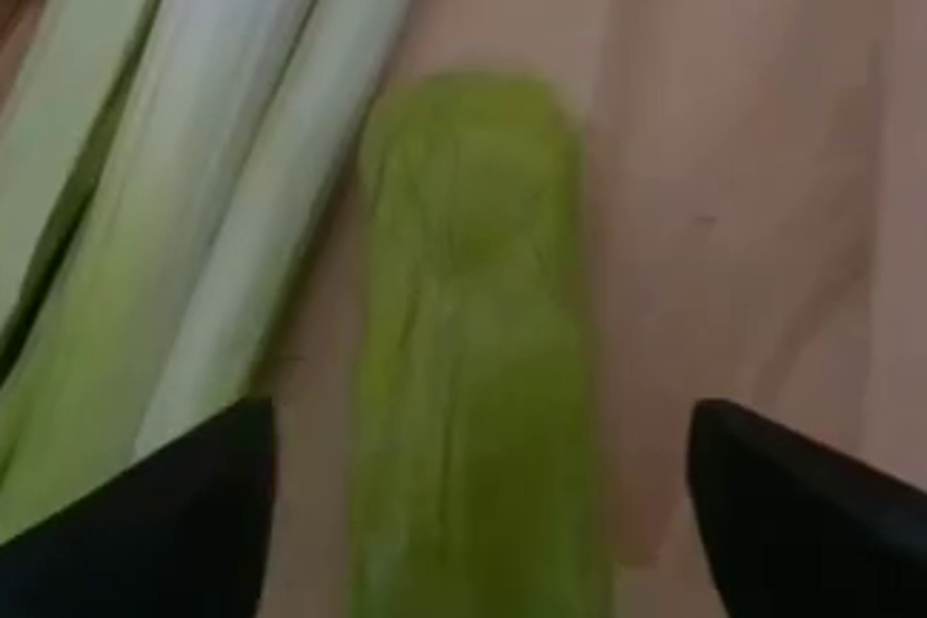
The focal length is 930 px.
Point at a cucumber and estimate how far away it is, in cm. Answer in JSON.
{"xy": [470, 424], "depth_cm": 15.1}
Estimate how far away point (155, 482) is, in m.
0.081
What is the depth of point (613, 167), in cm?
17.1
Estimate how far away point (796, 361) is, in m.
0.162
